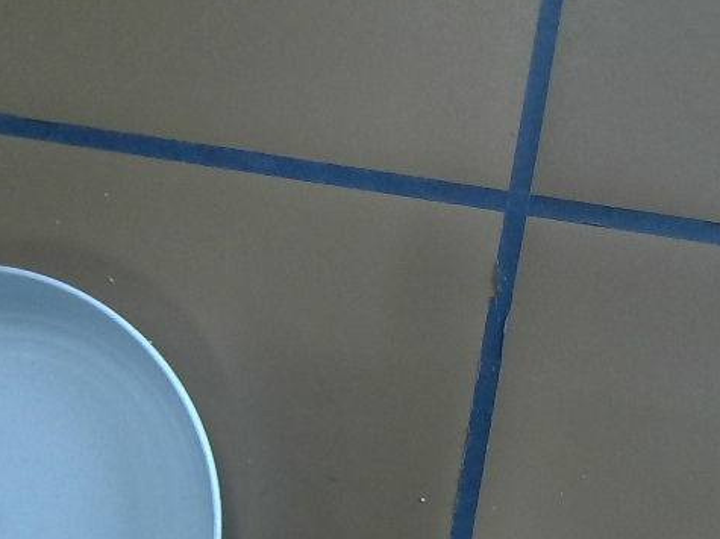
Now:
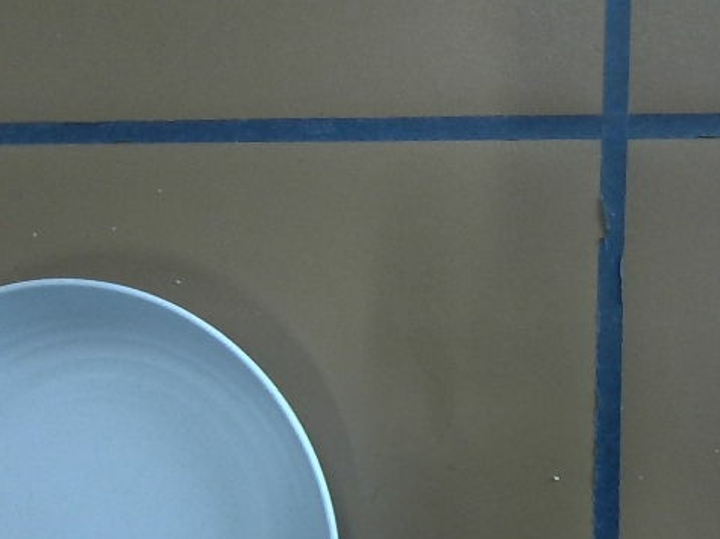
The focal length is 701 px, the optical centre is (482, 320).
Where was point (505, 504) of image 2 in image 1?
[376, 517]
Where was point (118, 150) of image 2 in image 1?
[73, 152]
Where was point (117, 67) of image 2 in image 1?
[82, 76]
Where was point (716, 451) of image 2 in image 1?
[561, 494]
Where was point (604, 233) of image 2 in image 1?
[494, 294]
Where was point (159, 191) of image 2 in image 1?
[106, 195]
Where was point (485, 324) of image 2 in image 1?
[381, 357]
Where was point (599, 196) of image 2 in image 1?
[495, 260]
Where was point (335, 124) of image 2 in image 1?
[274, 161]
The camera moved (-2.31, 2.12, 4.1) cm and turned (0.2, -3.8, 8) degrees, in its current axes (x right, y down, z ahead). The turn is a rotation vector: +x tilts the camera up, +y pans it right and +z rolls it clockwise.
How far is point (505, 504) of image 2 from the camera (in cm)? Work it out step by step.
Match in image 1: (376, 517)
Lens distortion: small
With the camera's turn undone = (376, 517) rotated by (-0.2, 3.8, -8) degrees = (451, 528)
Disparity in x = 451 − 505 = -54 px
Pixels from centre = 451 − 482 = -31 px
Depth = (focal length × move right − pixels from centre × move ahead) / disparity = (701 × (-2.31) − (-31) × 4.1) / (-54) = (-1619.31 − (-127.1)) / (-54) = -1492.21 / (-54) = 27.6 cm
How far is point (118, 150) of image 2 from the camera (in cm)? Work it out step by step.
Match in image 1: (73, 152)
Lens distortion: small
With the camera's turn undone = (73, 152) rotated by (-0.2, 3.8, -8) degrees = (115, 214)
Disparity in y = 214 − 150 = 64 px
Pixels from centre = 214 − 320 = -106 px
Depth = (focal length × move down − pixels from centre × move ahead) / disparity = (701 × 2.12 − (-106) × 4.1) / 64 = (1486.12 − (-434.6)) / 64 = 1920.72 / 64 = 30.0 cm
